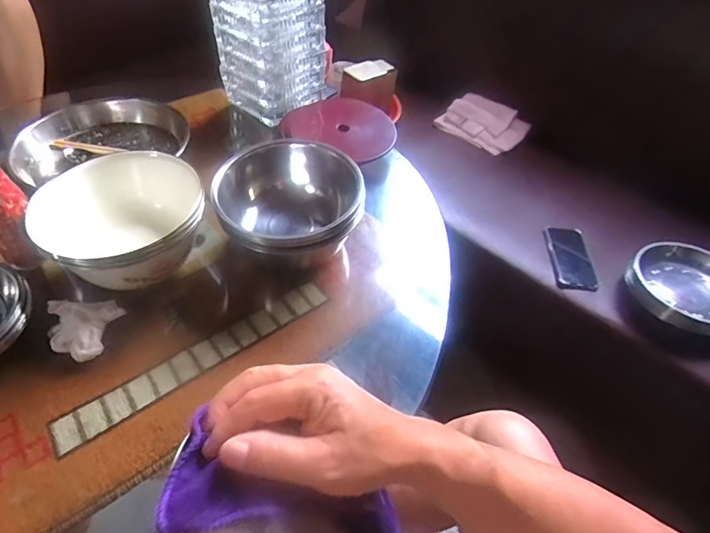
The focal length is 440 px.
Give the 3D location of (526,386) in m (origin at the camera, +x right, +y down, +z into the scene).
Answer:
(0.368, 0.262, 0.991)

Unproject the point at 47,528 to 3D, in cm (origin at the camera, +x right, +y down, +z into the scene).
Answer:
(-28.0, 23.8, 37.7)

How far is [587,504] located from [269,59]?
746mm

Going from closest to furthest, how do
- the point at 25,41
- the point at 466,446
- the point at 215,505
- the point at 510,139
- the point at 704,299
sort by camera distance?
the point at 215,505 < the point at 466,446 < the point at 704,299 < the point at 25,41 < the point at 510,139

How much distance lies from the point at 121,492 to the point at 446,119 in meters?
1.192

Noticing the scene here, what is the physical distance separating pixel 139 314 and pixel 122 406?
13.2 cm

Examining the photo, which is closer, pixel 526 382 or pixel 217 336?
pixel 217 336

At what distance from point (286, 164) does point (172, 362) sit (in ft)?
0.936

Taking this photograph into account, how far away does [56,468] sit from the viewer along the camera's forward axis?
1.336 feet

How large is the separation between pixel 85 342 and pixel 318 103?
2.163 feet

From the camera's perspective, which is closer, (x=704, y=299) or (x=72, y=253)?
(x=72, y=253)

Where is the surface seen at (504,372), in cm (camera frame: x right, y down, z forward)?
(32.8, 23.5, 100.8)

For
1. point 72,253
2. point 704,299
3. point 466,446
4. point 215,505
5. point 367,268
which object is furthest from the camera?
point 704,299

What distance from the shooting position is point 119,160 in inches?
21.71

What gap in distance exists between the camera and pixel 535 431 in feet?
2.062

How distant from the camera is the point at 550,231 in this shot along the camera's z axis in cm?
97.1

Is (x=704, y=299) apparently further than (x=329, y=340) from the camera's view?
Yes

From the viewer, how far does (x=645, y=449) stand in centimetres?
87.2

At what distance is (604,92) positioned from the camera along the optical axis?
0.911 metres

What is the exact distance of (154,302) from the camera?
0.567 m

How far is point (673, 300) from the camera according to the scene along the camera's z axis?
2.743 ft

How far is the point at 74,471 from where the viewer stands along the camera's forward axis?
0.407 m

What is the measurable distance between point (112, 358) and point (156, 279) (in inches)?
4.21
